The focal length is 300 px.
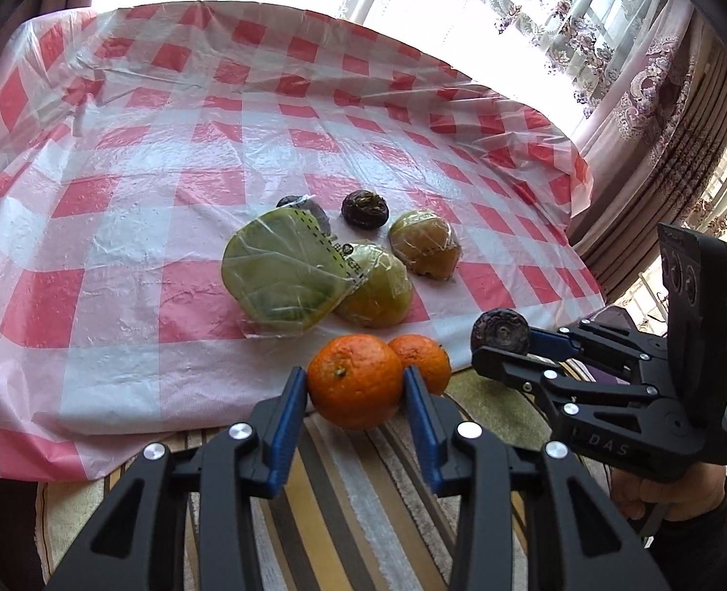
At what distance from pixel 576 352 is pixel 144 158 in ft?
1.232

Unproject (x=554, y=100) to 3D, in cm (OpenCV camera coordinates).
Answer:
(69.8, -71.3, 74.5)

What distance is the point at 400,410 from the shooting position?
0.142 m

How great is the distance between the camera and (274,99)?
1.245ft

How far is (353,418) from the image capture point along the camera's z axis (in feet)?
0.353

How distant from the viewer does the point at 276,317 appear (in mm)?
135

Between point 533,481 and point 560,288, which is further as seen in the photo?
point 560,288

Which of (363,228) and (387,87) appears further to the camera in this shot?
(387,87)

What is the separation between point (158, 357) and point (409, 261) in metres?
0.180

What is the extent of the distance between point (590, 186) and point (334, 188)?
577mm

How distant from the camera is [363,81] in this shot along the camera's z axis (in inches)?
18.92

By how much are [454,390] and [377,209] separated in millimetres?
146

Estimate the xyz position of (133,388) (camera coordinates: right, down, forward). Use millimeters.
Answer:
(-108, 43, 104)

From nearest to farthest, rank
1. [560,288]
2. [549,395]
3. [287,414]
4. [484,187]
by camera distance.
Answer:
1. [287,414]
2. [549,395]
3. [560,288]
4. [484,187]

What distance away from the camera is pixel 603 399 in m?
0.100

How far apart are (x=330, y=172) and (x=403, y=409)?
230 millimetres

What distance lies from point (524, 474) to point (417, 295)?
0.160 metres

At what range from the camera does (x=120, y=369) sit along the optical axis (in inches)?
4.18

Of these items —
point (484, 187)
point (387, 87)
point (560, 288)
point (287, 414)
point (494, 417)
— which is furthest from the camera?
point (387, 87)

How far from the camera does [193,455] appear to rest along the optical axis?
67 millimetres

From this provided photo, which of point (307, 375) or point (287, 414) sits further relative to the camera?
point (307, 375)

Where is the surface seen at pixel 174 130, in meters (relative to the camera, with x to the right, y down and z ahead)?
(-0.204, -0.182, 0.240)

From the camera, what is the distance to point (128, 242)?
147 millimetres
